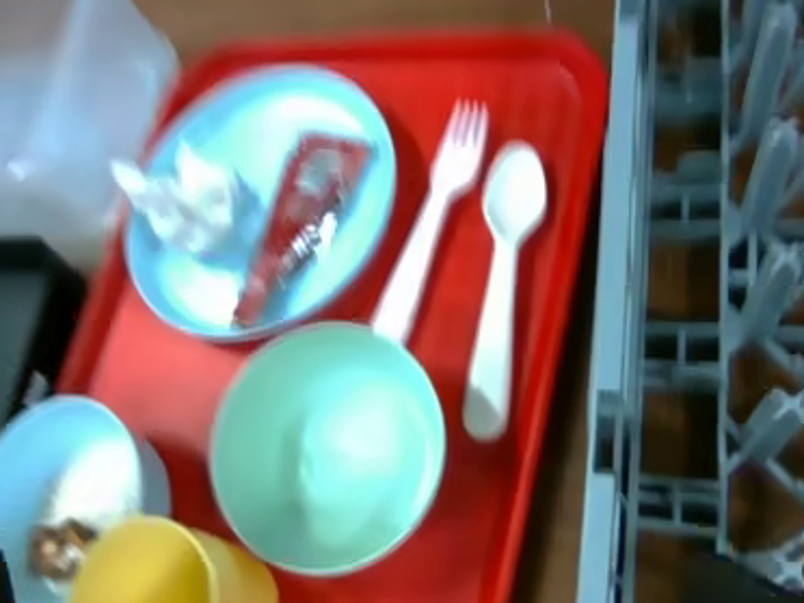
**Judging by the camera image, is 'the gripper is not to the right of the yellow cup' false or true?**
false

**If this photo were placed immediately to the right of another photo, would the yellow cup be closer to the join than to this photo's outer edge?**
yes

